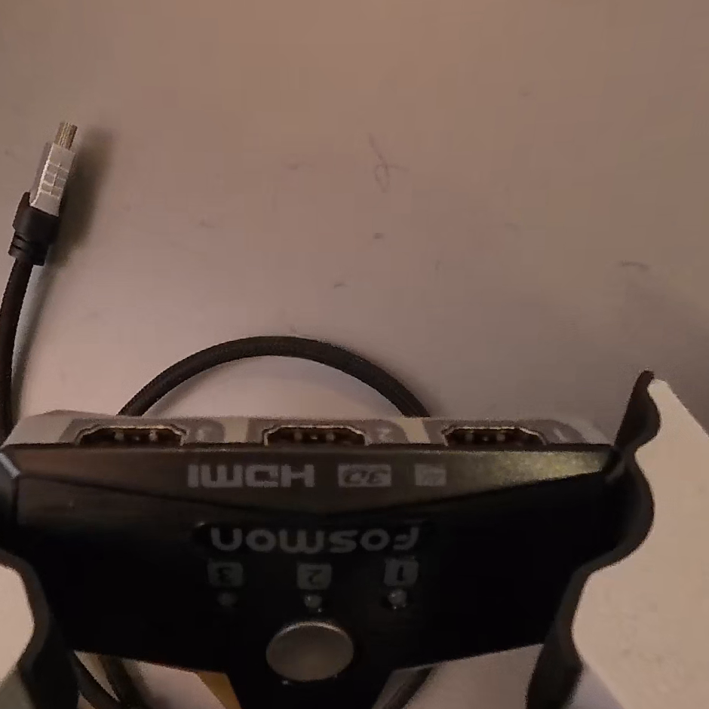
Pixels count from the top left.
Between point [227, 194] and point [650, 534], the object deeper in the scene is point [227, 194].
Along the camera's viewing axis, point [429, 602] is 9 cm out.
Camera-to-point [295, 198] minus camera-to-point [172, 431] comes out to 15 cm.
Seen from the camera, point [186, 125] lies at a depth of 24 cm.
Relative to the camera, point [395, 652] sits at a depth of 9 cm.
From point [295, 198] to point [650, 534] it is 18 cm.
